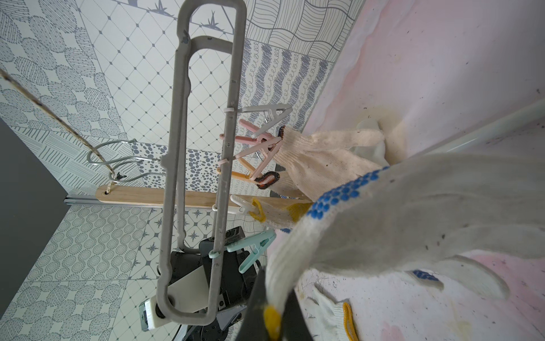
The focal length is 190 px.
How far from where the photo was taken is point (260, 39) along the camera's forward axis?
1.576ft

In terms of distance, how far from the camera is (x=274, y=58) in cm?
51.8

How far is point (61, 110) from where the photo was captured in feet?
1.919

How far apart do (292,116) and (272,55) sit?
0.671 ft

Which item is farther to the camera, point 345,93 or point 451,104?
point 345,93

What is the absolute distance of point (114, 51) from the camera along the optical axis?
0.478 m

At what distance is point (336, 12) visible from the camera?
0.452 m

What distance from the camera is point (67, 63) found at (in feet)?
1.609

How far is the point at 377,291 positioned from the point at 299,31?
54.0 cm

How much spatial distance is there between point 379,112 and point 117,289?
3.460ft

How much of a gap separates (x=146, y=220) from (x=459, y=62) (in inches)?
45.47

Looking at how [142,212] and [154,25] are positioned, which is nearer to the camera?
[154,25]

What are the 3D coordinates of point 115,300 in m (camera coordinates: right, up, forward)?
(-0.597, -0.481, 0.734)

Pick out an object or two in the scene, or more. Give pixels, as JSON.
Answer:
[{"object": "white peg", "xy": [240, 203]}, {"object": "thin metal hook", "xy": [117, 160]}, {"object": "pink peg", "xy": [259, 139]}, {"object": "blue-dotted glove", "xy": [412, 212]}]

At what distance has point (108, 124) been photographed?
2.077 feet

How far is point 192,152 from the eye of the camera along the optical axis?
0.760m

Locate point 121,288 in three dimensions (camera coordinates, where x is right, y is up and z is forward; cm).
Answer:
(-59.3, -45.4, 76.2)
